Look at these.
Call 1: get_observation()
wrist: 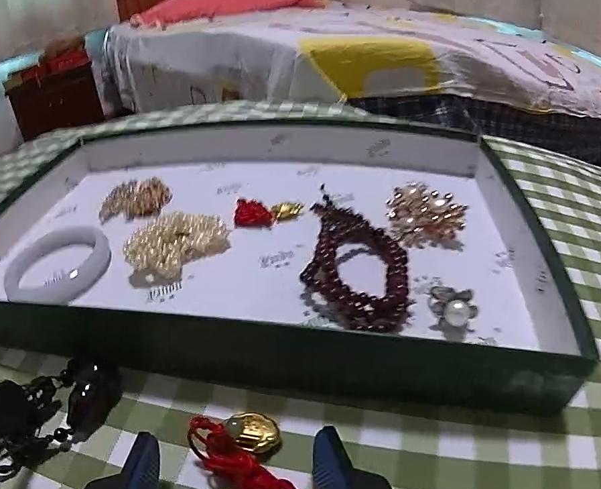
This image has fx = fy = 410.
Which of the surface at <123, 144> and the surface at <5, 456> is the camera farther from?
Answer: Of the surface at <123, 144> and the surface at <5, 456>, the camera is farther from the surface at <123, 144>.
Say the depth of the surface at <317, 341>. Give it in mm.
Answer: In this image, the depth of the surface at <317, 341> is roughly 126 millimetres.
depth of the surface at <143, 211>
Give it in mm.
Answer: Judging by eye, the surface at <143, 211> is 257 millimetres from the camera.
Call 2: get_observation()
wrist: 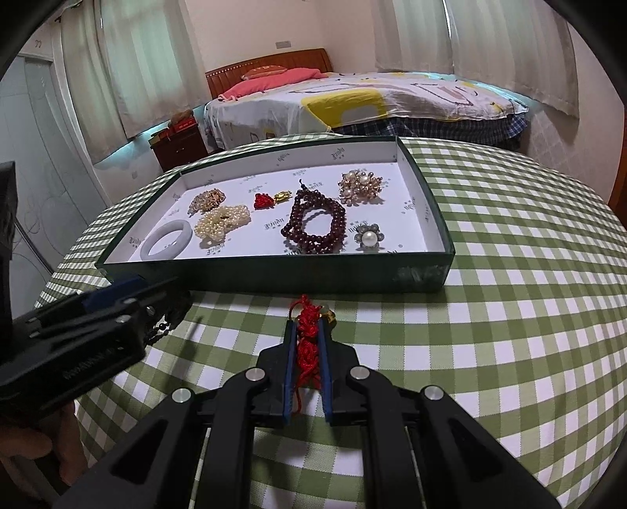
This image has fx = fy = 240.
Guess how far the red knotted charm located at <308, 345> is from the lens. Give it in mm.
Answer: The distance between the lens and the red knotted charm located at <308, 345> is 107 millimetres.
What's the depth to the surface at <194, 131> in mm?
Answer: The picture puts the surface at <194, 131> at a depth of 1668 millimetres.
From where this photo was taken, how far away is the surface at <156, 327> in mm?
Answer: The surface at <156, 327> has a depth from the camera of 152 millimetres.
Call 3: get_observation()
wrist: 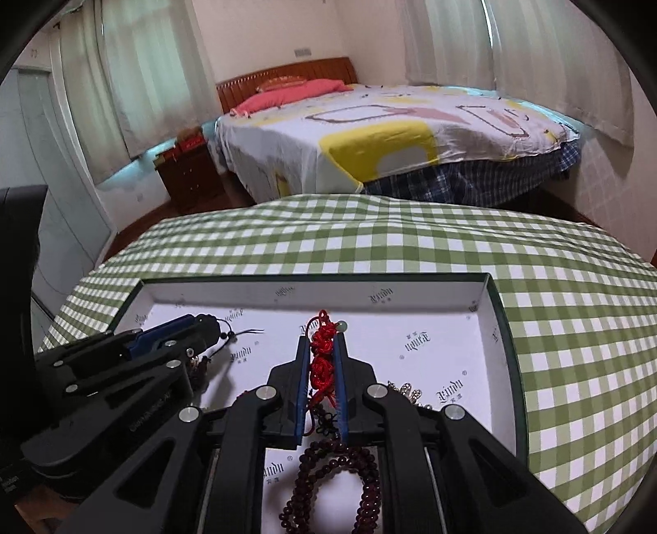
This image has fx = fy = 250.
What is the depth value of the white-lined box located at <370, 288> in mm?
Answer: The z-distance from the camera to the white-lined box located at <370, 288> is 172 millimetres.
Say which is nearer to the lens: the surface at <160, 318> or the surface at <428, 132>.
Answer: Depth-wise, of the surface at <160, 318> and the surface at <428, 132>, the nearer is the surface at <160, 318>.
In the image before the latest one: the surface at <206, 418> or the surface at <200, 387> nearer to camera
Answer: From the camera's viewpoint, the closer of the surface at <206, 418> and the surface at <200, 387> is the surface at <206, 418>.
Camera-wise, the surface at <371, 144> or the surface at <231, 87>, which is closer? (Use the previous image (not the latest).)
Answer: Between the surface at <231, 87> and the surface at <371, 144>, the nearer to the camera turns out to be the surface at <371, 144>.
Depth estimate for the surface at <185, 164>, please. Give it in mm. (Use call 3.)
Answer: The depth of the surface at <185, 164> is 1606 millimetres.
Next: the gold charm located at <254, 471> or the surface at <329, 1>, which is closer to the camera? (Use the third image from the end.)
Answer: Comparing how far the gold charm located at <254, 471> and the surface at <329, 1> are from the camera, the nearer is the gold charm located at <254, 471>.
